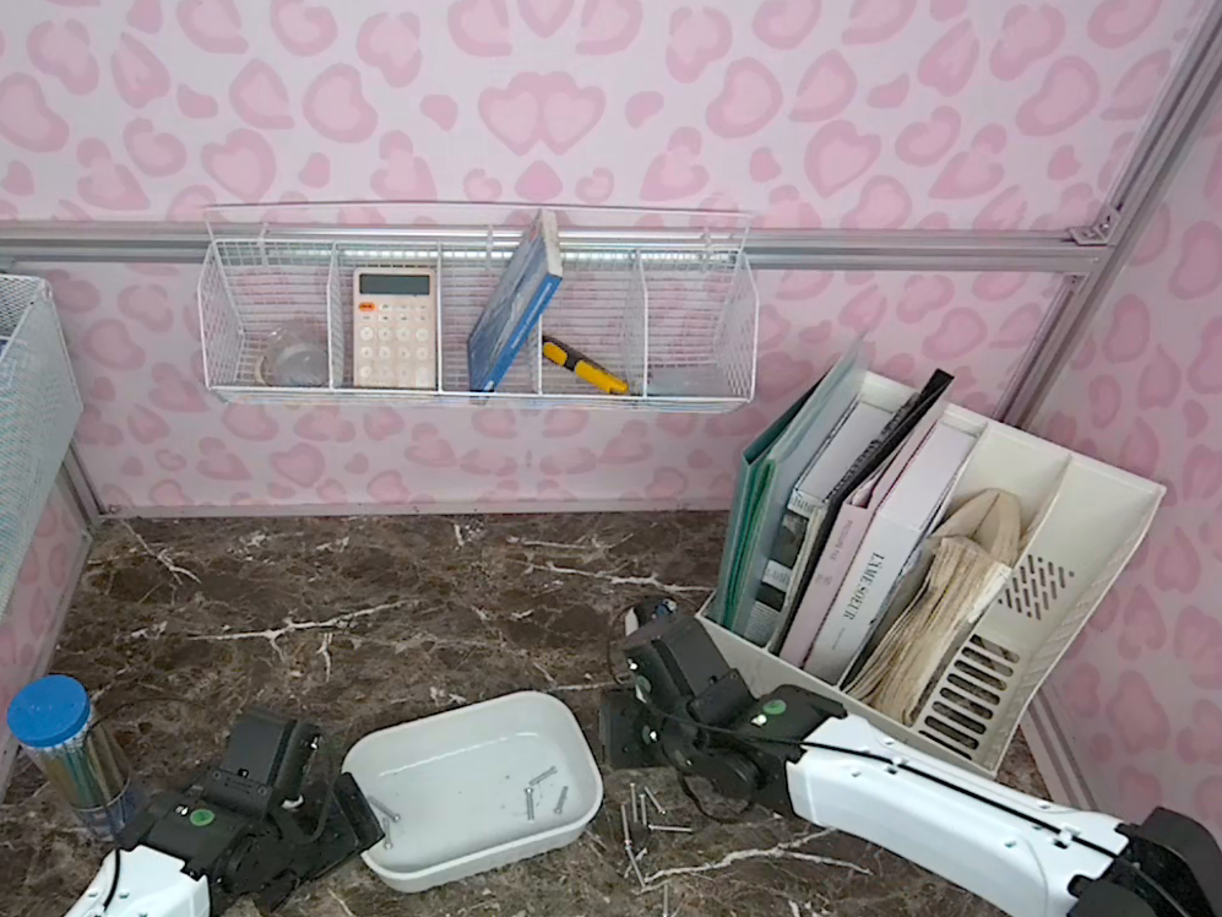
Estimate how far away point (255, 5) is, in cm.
82.3
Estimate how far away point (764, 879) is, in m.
0.908
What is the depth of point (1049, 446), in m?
0.907
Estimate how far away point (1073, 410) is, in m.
1.066
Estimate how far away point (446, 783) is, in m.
0.984
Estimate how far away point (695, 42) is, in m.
0.848
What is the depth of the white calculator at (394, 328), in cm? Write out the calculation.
Endpoints: (394, 267), (394, 389)
Physical size ≈ 12.8 cm
Apparent size = 389 - 267 = 122 px
Focal length ≈ 920 px
Depth = focal length · physical size / apparent size = 920 · 12.8 / 122 = 96.5 cm
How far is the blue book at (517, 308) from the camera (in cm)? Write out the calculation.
Endpoints: (472, 391), (562, 226)
Physical size ≈ 19.2 cm
Apparent size = √((562 - 472)² + (391 - 226)²) = 188 px
Depth = focal length · physical size / apparent size = 920 · 19.2 / 188 = 94.0 cm
